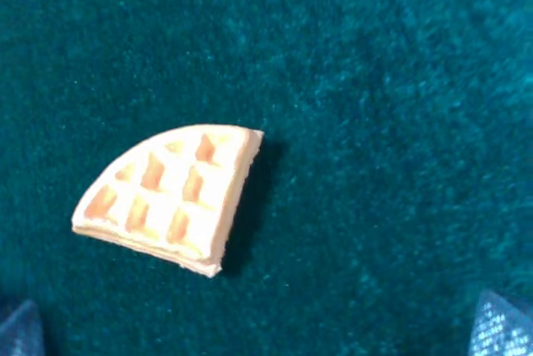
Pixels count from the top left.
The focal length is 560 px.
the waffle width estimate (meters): 0.071
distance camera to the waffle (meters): 0.299
